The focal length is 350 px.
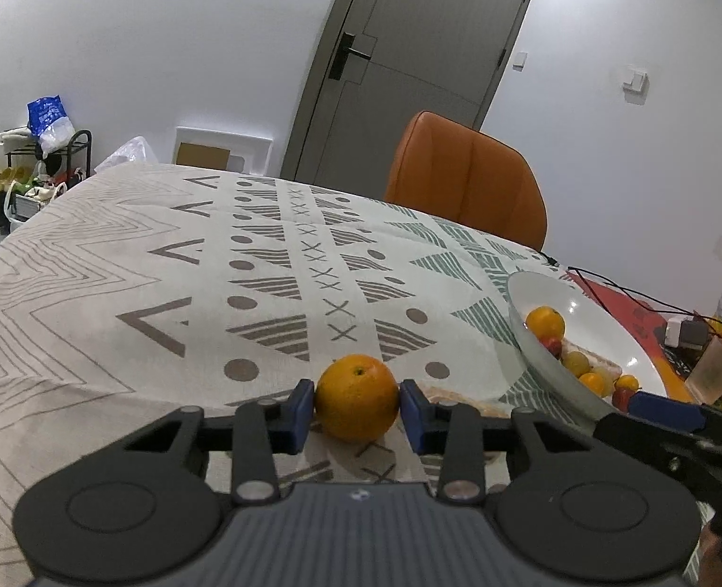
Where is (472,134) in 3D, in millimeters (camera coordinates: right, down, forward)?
(276, -395, 778)

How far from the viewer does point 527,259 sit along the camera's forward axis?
51.1 centimetres

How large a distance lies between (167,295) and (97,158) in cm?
171.3

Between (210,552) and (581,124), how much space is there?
1.430 metres

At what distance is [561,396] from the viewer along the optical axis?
0.743 feet

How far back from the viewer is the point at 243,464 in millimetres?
67

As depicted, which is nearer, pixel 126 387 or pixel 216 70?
pixel 126 387

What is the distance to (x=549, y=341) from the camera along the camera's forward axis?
0.262 meters

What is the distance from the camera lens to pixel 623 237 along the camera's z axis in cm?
84.3

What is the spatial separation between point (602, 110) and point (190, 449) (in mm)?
1392

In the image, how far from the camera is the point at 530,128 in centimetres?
125.9

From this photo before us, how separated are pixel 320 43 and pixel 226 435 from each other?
162.3 cm

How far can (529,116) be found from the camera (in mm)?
1265

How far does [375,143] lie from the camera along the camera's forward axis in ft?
5.162

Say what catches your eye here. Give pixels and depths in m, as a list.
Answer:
- orange chair (467, 177): 0.783 m
- patterned tablecloth (126, 272): 0.199 m
- grey door (411, 73): 1.395 m

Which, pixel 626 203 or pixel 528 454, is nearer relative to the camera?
pixel 528 454

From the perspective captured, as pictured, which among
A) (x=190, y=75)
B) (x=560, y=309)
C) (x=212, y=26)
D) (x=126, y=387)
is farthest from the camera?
(x=190, y=75)

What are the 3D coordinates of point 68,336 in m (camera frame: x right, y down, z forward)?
(-0.158, 0.022, 0.140)
